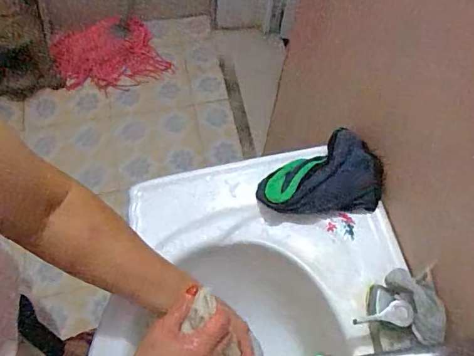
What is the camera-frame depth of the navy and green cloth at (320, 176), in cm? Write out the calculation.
Edges: (258, 184), (383, 184)
True size across the view: about 17.5 cm
Size in the image = 383 - 258 = 125 px
Focal length: about 440 px
Distance from the camera = focal length * true size / size in the image = 440 * 17.5 / 125 = 61.6 cm
